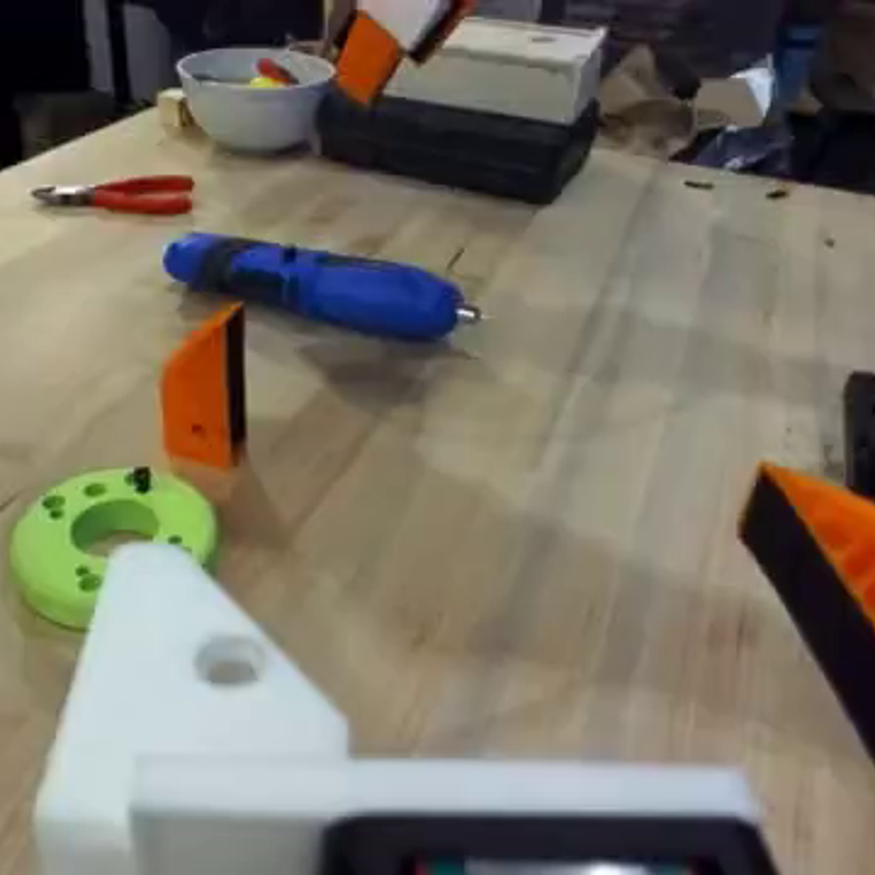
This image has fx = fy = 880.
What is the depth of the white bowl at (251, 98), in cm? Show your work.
Physical size ≈ 12.3 cm
Opposite edges: (185, 100), (319, 100)
Size in pixels = 319 − 185 = 134 px
Distance = focal length × physical size / size in pixels = 880 × 12.3 / 134 = 80.8 cm
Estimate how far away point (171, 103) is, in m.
0.88
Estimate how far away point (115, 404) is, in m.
0.50
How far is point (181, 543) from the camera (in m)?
0.38
